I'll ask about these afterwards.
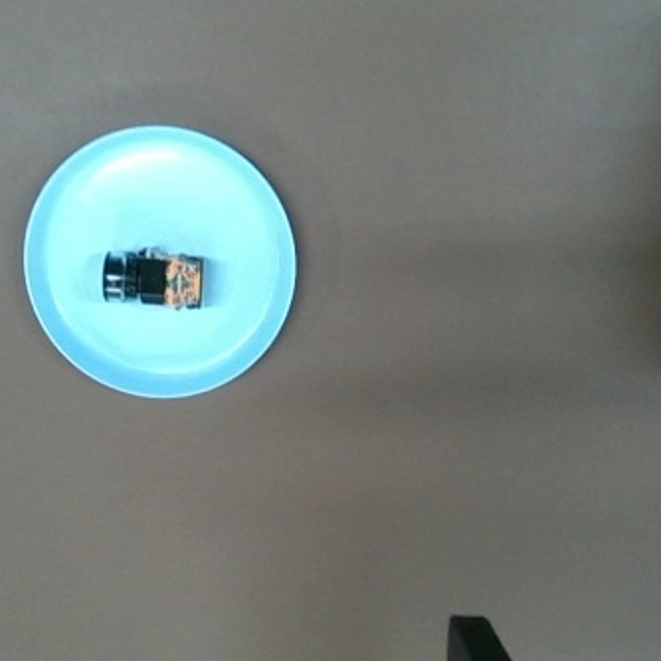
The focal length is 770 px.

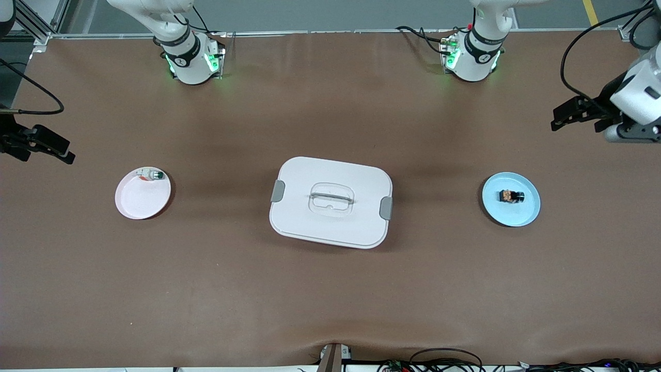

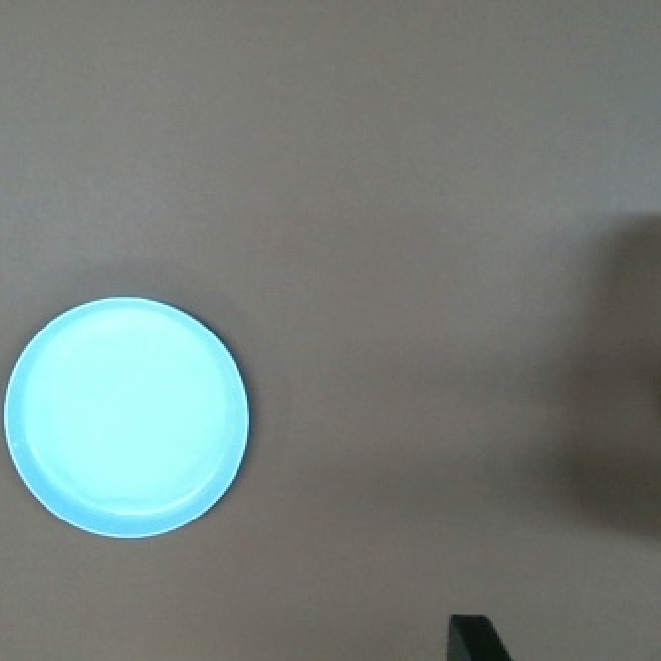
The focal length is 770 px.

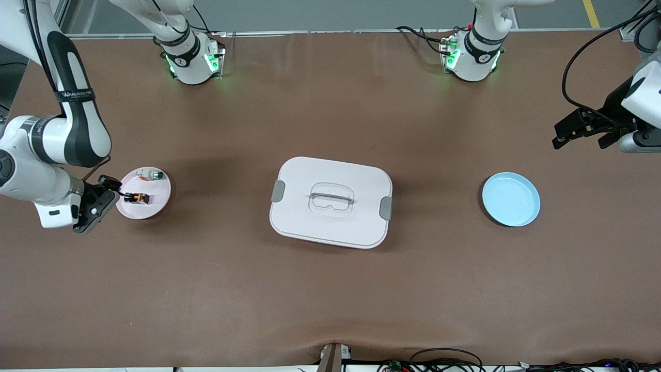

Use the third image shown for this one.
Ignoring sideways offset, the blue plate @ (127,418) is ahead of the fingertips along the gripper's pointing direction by 43.4 cm.
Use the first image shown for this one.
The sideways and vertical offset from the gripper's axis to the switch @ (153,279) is 6.8 cm to the left and 9.0 cm up.
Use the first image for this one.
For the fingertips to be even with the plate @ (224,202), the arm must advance 37.7 cm.
